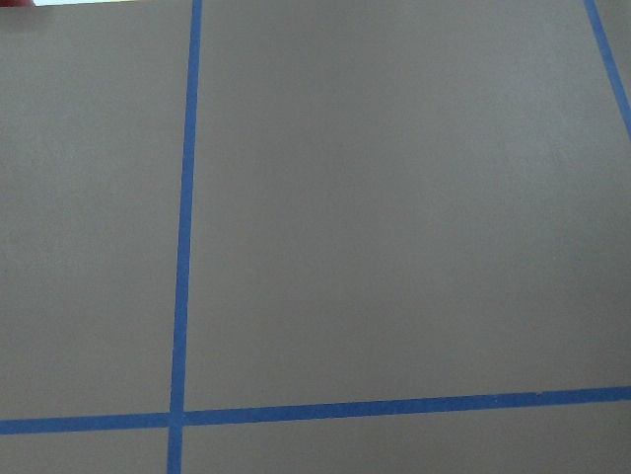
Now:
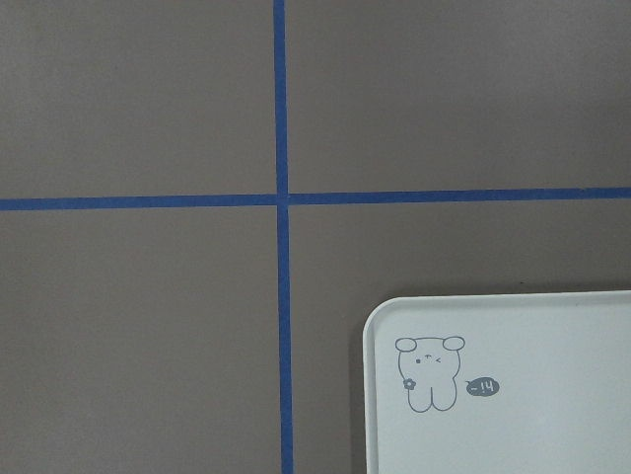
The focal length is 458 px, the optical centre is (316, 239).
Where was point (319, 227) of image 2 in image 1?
[219, 455]
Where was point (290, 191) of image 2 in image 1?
[186, 408]
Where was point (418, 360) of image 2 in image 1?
out of view
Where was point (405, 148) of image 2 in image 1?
[323, 350]
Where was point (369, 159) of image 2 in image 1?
[280, 365]
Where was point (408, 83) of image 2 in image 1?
[324, 275]
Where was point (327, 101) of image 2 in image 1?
[234, 299]
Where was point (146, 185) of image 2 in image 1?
[19, 406]
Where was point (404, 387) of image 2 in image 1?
out of view
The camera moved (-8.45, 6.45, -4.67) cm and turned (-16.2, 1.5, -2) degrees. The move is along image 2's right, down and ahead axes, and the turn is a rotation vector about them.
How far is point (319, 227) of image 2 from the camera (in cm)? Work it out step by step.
Match in image 1: (219, 455)
Lens distortion: small
With the camera's turn undone = (219, 455) rotated by (16.2, -1.5, 2) degrees = (210, 309)
Disparity in x = 210 - 319 = -109 px
Pixels from centre = 210 - 316 = -106 px
Depth = (focal length * move right - pixels from centre * move ahead) / disparity = (458 * (-8.45) - (-106) * (-4.67)) / (-109) = (-3870.1 - 495.02) / (-109) = -4365.12 / (-109) = 40.0 cm
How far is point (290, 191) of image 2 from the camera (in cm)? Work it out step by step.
Match in image 1: (186, 408)
Lens distortion: small
With the camera's turn undone = (186, 408) rotated by (16.2, -1.5, 2) degrees = (178, 268)
Disparity in x = 178 - 290 = -112 px
Pixels from centre = 178 - 316 = -138 px
Depth = (focal length * move right - pixels from centre * move ahead) / disparity = (458 * (-8.45) - (-138) * (-4.67)) / (-112) = (-3870.1 - 644.46) / (-112) = -4514.56 / (-112) = 40.3 cm
